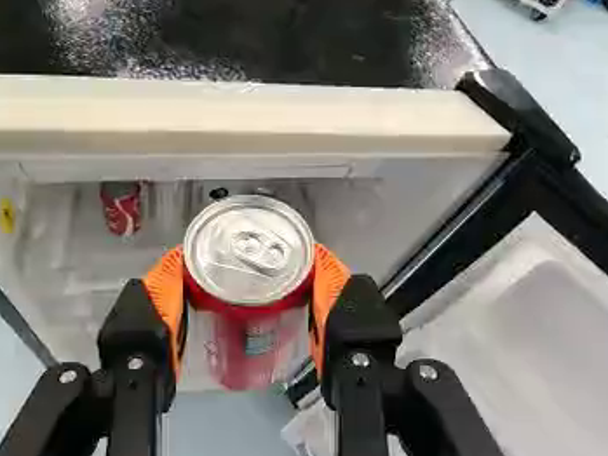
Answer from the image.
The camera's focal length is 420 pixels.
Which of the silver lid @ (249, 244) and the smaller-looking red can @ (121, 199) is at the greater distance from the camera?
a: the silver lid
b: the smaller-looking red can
b
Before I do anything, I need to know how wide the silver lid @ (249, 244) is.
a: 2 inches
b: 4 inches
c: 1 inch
a
